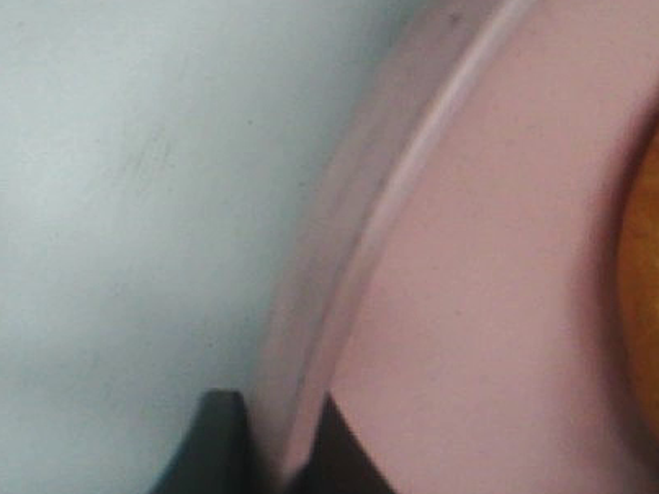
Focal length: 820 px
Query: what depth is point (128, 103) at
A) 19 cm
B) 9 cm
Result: A) 19 cm
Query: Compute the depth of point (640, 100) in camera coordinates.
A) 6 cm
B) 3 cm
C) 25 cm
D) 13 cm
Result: D) 13 cm
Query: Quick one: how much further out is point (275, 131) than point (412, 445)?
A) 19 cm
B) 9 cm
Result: B) 9 cm
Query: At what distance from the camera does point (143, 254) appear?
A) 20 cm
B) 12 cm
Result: A) 20 cm
